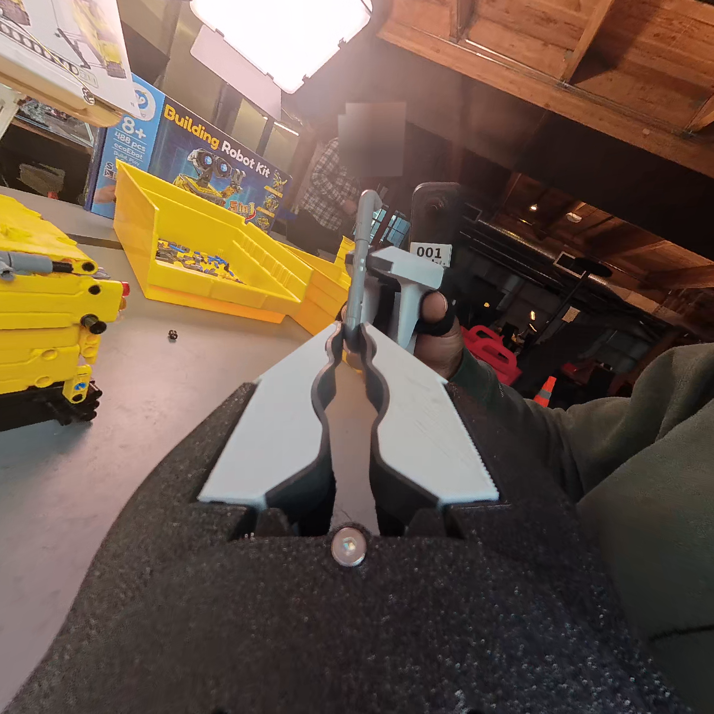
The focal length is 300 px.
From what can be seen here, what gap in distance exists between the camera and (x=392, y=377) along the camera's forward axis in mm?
99

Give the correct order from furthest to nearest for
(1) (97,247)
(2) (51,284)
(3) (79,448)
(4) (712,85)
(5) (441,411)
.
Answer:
1. (4) (712,85)
2. (1) (97,247)
3. (3) (79,448)
4. (2) (51,284)
5. (5) (441,411)

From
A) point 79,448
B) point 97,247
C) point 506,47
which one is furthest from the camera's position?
point 506,47

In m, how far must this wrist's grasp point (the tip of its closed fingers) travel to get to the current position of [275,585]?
0.117

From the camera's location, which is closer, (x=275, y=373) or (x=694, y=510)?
(x=275, y=373)

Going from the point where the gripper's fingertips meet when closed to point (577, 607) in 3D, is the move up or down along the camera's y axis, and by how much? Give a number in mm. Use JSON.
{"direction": "down", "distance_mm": 55}

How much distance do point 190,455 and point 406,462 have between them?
0.052 metres

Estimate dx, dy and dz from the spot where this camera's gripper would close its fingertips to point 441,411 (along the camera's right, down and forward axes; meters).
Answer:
(0.024, 0.030, -0.067)

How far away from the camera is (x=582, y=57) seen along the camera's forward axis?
8.649 ft

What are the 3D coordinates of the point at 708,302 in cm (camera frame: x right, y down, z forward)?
(542.8, -84.7, 462.5)

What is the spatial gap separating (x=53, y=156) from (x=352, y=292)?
270.6 cm

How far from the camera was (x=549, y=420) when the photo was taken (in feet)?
1.175

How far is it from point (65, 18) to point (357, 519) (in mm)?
521

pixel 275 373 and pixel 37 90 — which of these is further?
pixel 37 90

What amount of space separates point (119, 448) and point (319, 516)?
0.430ft

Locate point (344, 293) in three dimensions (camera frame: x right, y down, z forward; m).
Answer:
(-0.020, -0.098, 0.463)

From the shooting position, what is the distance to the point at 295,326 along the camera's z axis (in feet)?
1.686

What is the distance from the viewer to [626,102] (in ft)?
9.446

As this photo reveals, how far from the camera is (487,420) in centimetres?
8.3

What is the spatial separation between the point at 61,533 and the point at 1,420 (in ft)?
0.231

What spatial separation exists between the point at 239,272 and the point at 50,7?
357mm

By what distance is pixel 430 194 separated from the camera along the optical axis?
264 mm

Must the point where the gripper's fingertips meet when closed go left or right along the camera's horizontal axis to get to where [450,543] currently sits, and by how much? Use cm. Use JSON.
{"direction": "right", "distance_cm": 1.6}

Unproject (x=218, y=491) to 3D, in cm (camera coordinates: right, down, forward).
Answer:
(-3.0, 2.9, 6.5)

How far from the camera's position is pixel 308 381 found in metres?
0.097

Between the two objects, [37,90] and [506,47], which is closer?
[37,90]

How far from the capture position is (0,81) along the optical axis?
0.820ft
